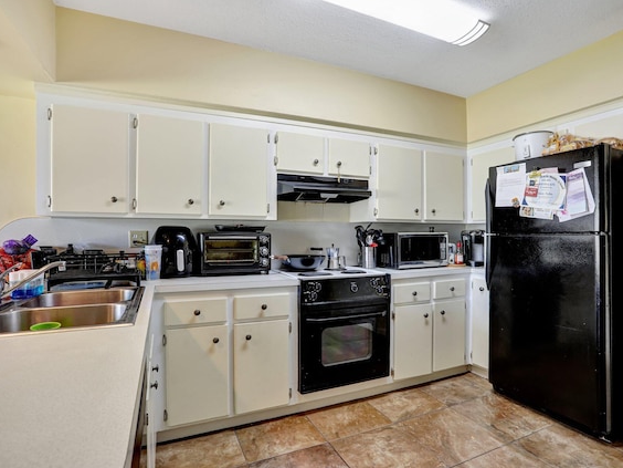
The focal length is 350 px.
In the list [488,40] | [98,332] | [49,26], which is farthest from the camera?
[488,40]

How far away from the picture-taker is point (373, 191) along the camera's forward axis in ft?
9.65

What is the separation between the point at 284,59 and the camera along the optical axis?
2600mm

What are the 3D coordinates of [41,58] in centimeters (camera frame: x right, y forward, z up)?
(-140, 187, 91)

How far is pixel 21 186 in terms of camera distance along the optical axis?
237cm

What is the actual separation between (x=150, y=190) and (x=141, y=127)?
40cm

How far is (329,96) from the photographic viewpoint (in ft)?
8.97

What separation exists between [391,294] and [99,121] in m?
2.28

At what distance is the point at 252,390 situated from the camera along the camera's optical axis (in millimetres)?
2256

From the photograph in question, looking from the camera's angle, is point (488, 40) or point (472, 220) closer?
point (488, 40)

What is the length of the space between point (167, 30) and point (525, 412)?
11.6 ft

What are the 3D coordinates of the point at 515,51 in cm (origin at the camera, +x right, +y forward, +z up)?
(148, 250, 132)

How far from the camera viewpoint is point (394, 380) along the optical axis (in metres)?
2.70

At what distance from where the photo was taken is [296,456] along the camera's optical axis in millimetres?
1978

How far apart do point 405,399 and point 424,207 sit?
5.33ft

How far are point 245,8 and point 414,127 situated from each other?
5.55 feet

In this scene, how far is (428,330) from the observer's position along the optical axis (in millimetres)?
2841

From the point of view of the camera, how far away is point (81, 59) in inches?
83.2

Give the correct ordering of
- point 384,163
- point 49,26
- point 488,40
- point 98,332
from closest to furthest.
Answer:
point 98,332 < point 49,26 < point 488,40 < point 384,163

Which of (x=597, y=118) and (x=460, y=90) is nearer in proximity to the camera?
(x=597, y=118)

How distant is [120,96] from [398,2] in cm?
174

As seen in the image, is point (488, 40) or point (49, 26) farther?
point (488, 40)

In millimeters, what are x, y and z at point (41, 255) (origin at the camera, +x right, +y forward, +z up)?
(-1575, 2099, -123)
